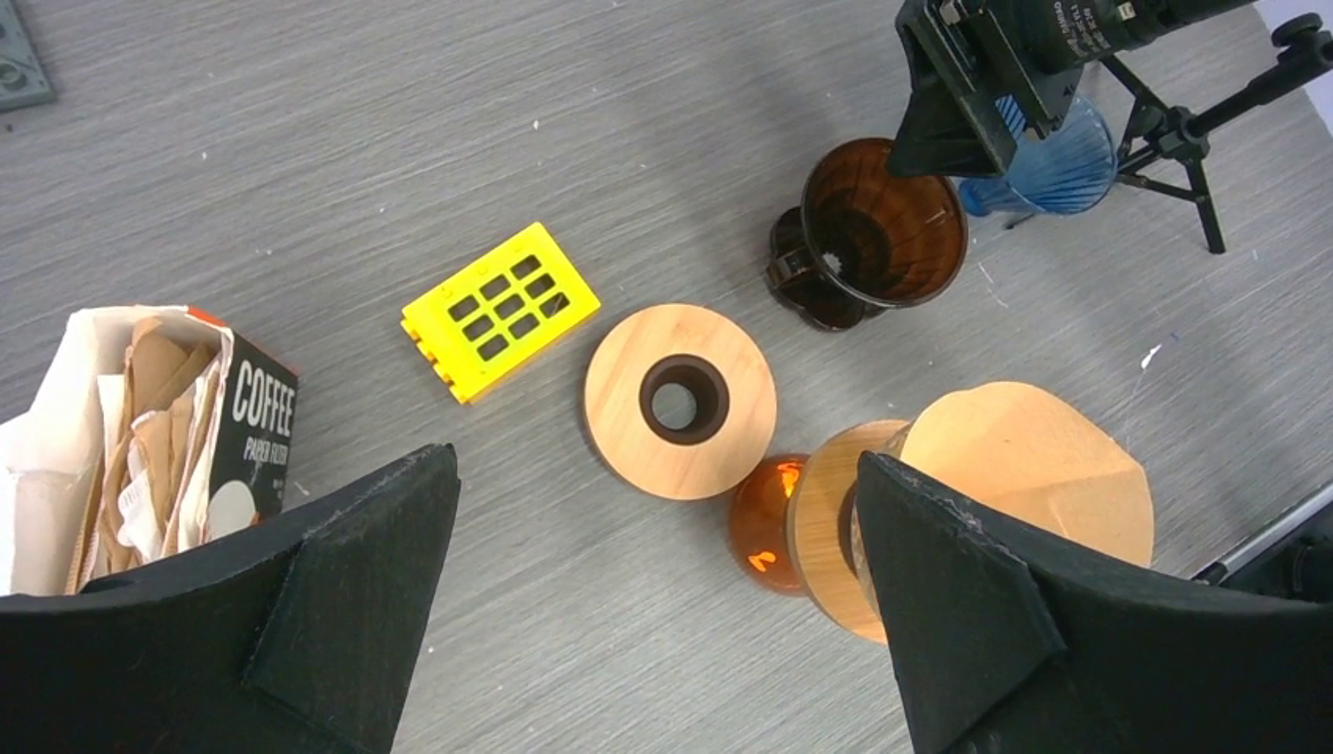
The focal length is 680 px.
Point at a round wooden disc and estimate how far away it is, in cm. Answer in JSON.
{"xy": [678, 344], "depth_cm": 41.8}
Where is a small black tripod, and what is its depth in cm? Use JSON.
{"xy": [1173, 132], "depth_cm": 47.0}
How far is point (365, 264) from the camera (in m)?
0.419
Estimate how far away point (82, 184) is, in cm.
39.7
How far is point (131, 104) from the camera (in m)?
0.409
